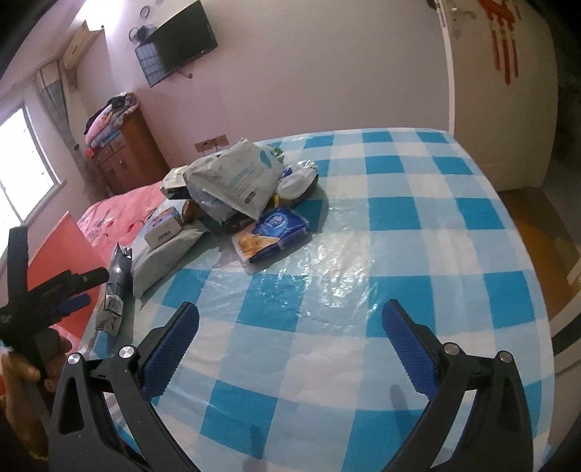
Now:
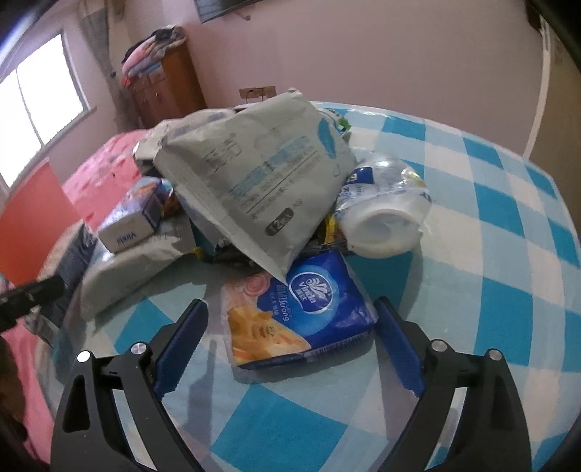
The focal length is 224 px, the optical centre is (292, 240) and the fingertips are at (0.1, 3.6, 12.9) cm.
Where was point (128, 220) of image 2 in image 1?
[165, 224]
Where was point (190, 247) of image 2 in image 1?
[205, 230]
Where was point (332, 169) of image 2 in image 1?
[271, 173]
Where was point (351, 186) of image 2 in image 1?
[282, 178]
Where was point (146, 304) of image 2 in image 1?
[182, 271]
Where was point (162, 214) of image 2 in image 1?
[182, 221]
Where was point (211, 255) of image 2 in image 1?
[219, 227]
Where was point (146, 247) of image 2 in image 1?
[179, 235]
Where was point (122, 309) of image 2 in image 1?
[164, 282]
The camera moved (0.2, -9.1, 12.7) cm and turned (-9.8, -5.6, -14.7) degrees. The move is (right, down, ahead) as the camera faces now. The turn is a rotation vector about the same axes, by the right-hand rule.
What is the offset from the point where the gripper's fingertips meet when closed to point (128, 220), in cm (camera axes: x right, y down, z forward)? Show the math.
Same point in image 1: (165, 224)
Lens distortion: too large to triangulate
Depth by eye ≈ 13.9 cm
Right of the camera ≈ -12.7 cm
Down from the camera ≈ -1.6 cm
From the fingertips = (right, down, depth) − fingertips = (-12.7, -1.6, 13.9) − (0.1, 3.6, 12.9) = (-12.8, -5.2, 1.0) cm
Between the fingers? no
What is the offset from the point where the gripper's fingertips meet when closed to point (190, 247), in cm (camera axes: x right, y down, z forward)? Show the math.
Same point in image 1: (205, 230)
Lens distortion: small
Corrected for the turn = (205, 230) rotated by (9.8, 5.6, 14.7) degrees = (237, 173)
Shift in y = 173 − 247 = -74 px
Pixels from centre = 173 − 240 = -67 px
Depth = (focal length × move down − pixels from centre × move ahead) / shift = (224 × (-9.1) − (-67) × 12.7) / (-74) = (-2038.4 − (-850.9)) / (-74) = -1187.5 / (-74) = 16.0 cm
Right of the camera ≈ -7.9 cm
Down from the camera ≈ 0.5 cm
From the fingertips = (right, down, depth) − fingertips = (-7.9, 0.5, 16.0) − (0.1, 3.6, 12.9) = (-8.0, -3.1, 3.1) cm
Between the fingers? no
